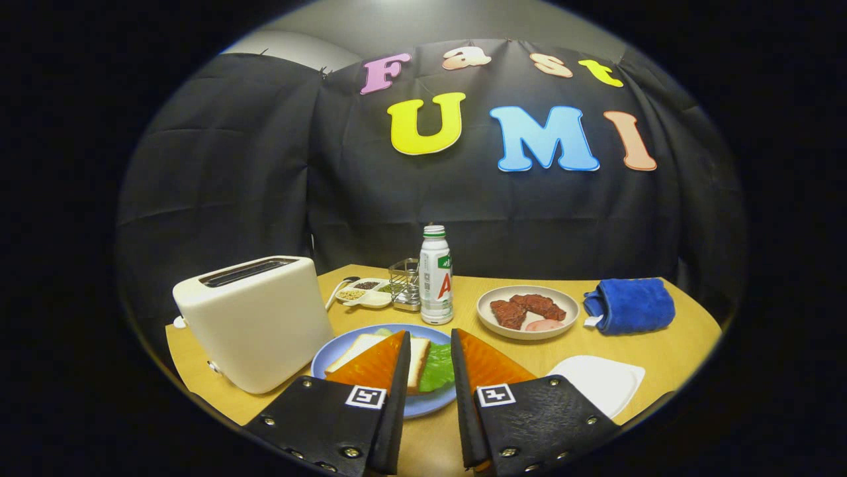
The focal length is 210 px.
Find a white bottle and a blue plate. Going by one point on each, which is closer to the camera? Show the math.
White bottle: at (436, 275), depth: about 36.6 cm
Blue plate: at (319, 366), depth: about 20.4 cm
Depths: 20.4 < 36.6
Closer: blue plate
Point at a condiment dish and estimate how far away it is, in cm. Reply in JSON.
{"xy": [364, 291], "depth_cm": 51.1}
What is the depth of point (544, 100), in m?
0.513
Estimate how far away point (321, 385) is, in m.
0.059
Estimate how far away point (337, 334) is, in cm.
33.6
